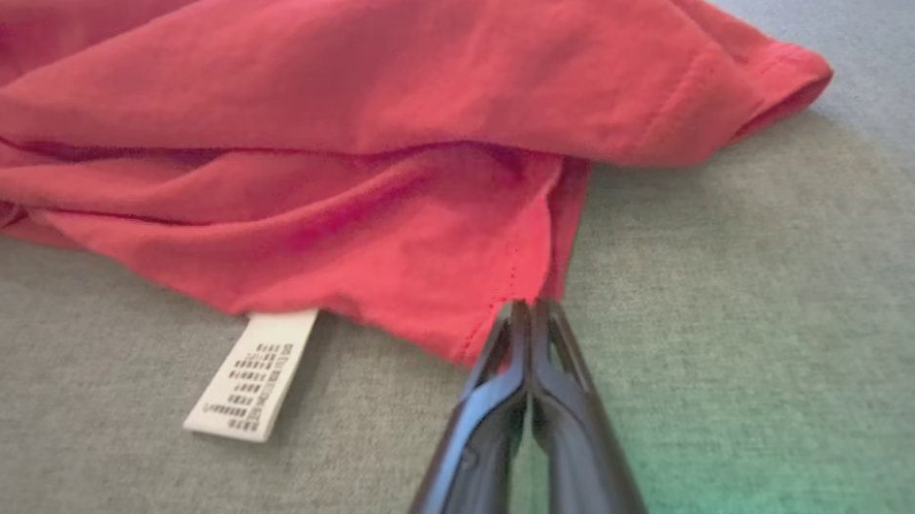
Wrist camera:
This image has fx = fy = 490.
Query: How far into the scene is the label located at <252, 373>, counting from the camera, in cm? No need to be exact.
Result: 13
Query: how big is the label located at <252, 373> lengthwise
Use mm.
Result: 34
